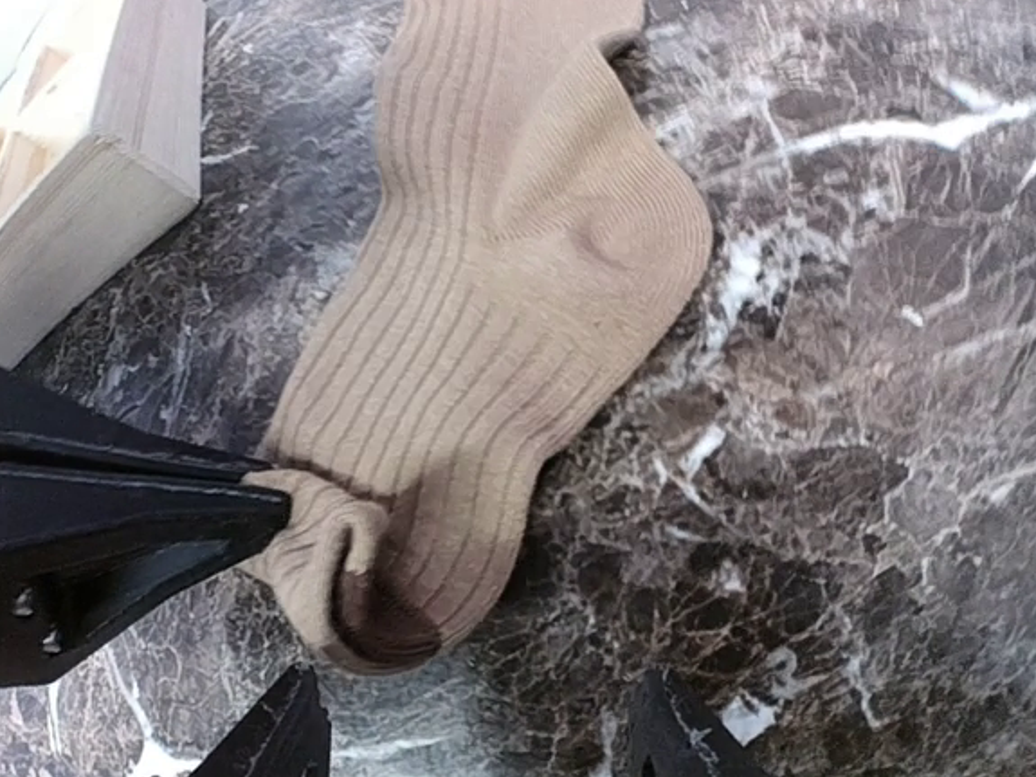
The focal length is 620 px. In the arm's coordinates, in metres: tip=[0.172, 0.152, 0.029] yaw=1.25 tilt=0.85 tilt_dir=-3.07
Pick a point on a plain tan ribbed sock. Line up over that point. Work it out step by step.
Plain tan ribbed sock: at (536, 253)
Where the gripper would land: (532, 691)
Gap right in the image ≈ 0.006 m
Gap up in the image ≈ 0.092 m
Image right, in the arm's axes = (cos(yaw), sin(yaw)) = (cos(1.25), sin(1.25)) = (0.315, 0.949)
Image up, in the arm's axes = (-sin(yaw), cos(yaw)) = (-0.949, 0.315)
Move = gap right × image right + gap up × image up = 0.006 × (0.315, 0.949) + 0.092 × (-0.949, 0.315) = (-0.085, 0.035) m
New position = tip + move = (0.172, 0.152) + (-0.085, 0.035) = (0.087, 0.187) m
Length of the move = √((-0.085)² + 0.035²) = 0.092 m
Lined up before moving (within 0.02 m)? 0.092 ≥ 0.02, so no
